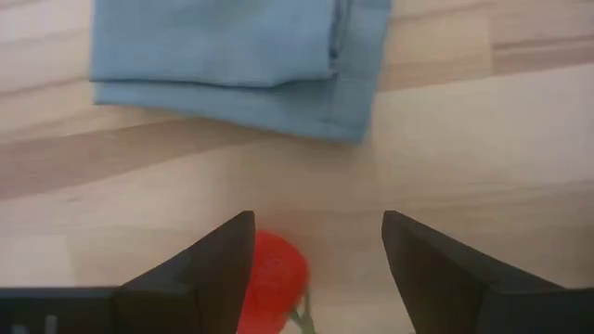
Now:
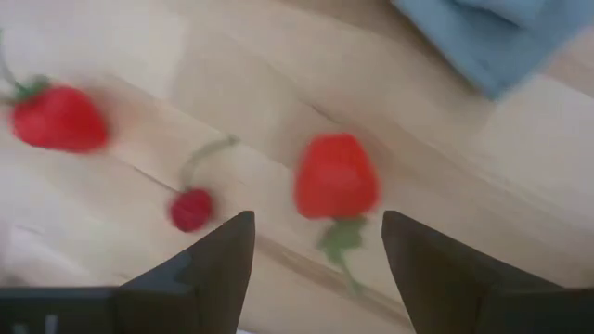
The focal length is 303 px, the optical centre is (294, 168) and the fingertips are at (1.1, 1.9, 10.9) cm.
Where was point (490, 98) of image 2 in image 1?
[358, 143]
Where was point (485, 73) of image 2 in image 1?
[336, 127]
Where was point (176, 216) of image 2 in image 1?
out of view
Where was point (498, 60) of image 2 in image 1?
[337, 111]
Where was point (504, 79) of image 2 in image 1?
[356, 123]
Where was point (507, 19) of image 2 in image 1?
[314, 80]
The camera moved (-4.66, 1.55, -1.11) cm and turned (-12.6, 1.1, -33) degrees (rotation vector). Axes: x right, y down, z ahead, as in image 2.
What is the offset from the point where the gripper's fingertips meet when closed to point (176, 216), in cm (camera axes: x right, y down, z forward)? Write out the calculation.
Same point in image 1: out of view, so can't triangulate
Estimated depth ≈ 17.0 cm
Right of the camera = (x - centre x) * depth / focal length = (176 - 294) * 17.0 / 303 = -6.6 cm
Down from the camera = (y - centre y) * depth / focal length = (216 - 168) * 17.0 / 303 = 2.7 cm
From the fingertips = (right, down, depth) - fingertips = (-6.6, 2.7, 17.0) - (1.1, 1.9, 10.9) = (-7.7, 0.8, 6.1) cm
Is that point where the fingertips would close? no
